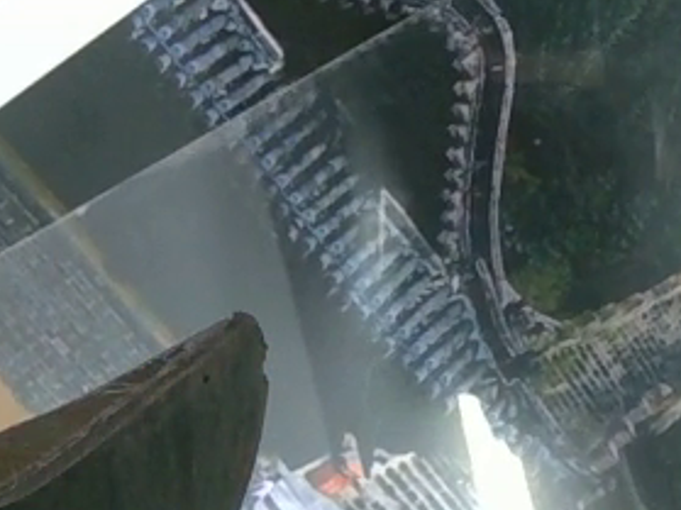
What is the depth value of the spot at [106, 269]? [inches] Maybe 9.0 inches.
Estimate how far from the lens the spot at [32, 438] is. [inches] About 4.2 inches from the camera.
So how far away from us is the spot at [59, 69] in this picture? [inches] Depth: 8.7 inches.
